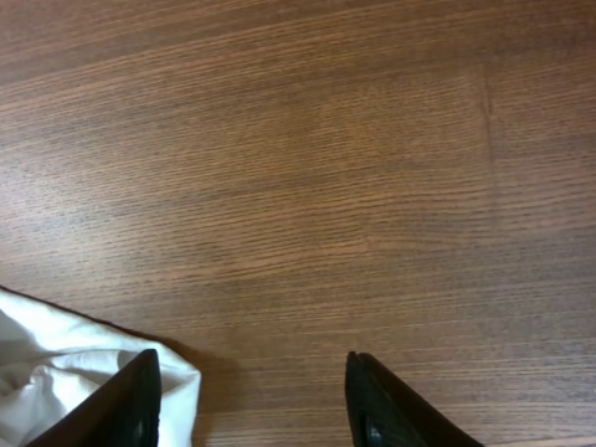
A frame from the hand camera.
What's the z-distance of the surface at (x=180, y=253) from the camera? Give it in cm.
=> 25.0
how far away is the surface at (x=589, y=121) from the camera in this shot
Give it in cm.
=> 23.9
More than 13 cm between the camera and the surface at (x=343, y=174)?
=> Yes.
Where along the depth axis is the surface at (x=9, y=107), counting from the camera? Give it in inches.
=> 9.9
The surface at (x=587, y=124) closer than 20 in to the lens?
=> Yes.
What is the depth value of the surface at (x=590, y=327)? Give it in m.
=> 0.243
